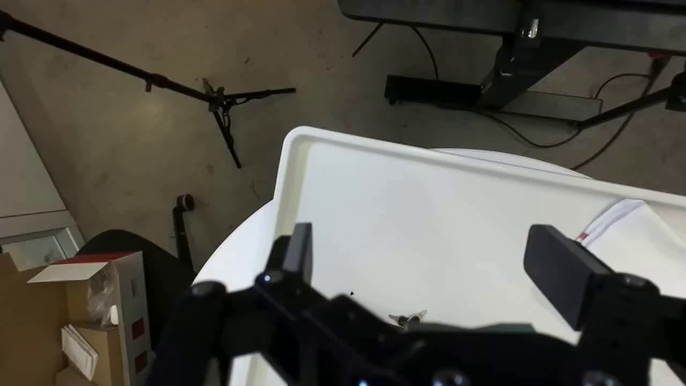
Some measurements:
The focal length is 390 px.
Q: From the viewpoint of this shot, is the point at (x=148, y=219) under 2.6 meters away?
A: yes
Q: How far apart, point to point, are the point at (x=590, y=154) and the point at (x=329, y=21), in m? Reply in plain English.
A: The distance separating the point at (x=590, y=154) and the point at (x=329, y=21) is roughly 0.98 meters.
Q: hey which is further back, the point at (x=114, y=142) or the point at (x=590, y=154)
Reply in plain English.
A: As for the point at (x=114, y=142) and the point at (x=590, y=154), the farther away is the point at (x=114, y=142).
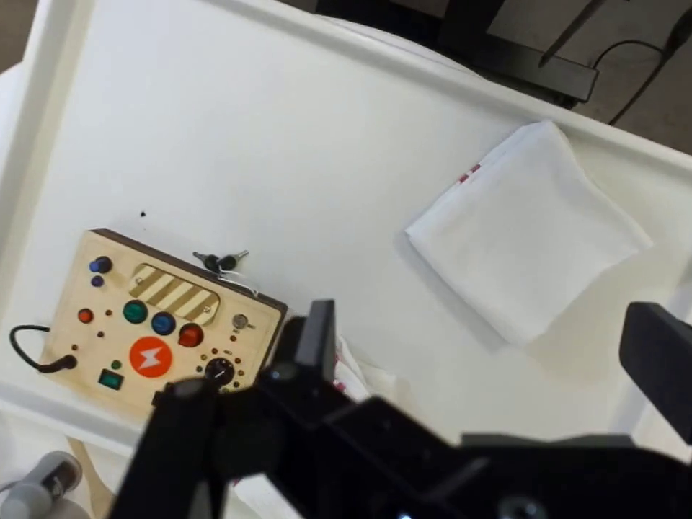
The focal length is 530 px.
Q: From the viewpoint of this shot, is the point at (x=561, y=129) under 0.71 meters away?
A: yes
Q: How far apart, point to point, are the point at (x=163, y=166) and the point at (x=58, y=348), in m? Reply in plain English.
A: The distance separating the point at (x=163, y=166) and the point at (x=58, y=348) is roughly 0.20 meters.
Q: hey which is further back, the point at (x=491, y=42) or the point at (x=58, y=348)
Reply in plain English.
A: As for the point at (x=491, y=42) and the point at (x=58, y=348), the farther away is the point at (x=491, y=42).
